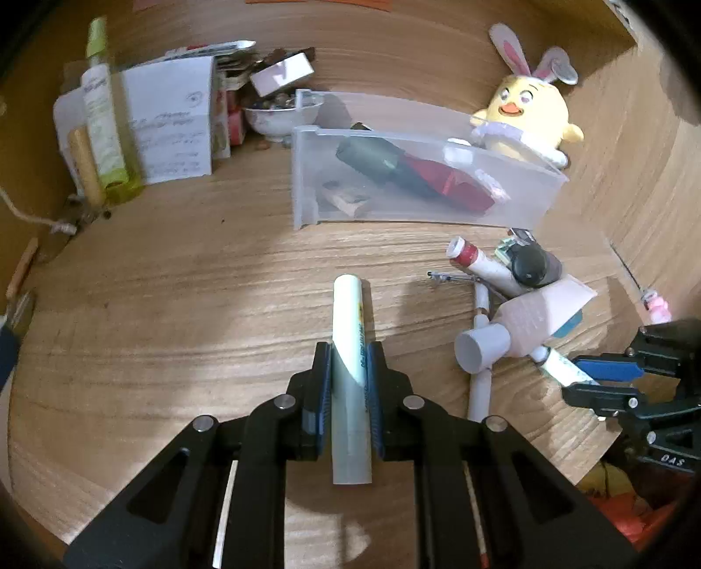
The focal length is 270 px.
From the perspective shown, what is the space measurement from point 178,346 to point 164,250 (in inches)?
3.48

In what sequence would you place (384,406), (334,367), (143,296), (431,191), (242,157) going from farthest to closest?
(242,157)
(431,191)
(143,296)
(334,367)
(384,406)

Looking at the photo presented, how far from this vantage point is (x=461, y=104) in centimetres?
38.0

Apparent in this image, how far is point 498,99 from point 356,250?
395 millimetres

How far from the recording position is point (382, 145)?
15.5 cm

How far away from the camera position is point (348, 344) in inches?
4.79

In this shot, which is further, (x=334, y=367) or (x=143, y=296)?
(x=143, y=296)

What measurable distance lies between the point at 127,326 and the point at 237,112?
25.7cm

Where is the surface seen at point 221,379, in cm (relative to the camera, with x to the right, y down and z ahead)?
(-6.4, 4.7, 11.7)

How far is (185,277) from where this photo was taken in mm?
154

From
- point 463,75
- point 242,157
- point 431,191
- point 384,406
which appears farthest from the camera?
point 463,75

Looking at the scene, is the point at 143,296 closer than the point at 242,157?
Yes

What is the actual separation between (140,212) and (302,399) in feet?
0.808

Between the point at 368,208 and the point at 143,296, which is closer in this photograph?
the point at 143,296

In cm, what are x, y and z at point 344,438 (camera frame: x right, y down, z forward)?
(-0.3, 6.3, 9.6)

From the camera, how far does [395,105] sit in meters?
0.263

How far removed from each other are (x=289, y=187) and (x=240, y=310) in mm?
140

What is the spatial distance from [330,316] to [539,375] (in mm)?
138

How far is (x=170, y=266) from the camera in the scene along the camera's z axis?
0.159 meters

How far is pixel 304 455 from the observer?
0.065 meters

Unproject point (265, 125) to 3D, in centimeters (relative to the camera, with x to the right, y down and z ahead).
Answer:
(-10.3, -19.2, 27.5)

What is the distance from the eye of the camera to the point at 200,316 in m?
0.138

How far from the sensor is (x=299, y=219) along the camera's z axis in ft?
0.621
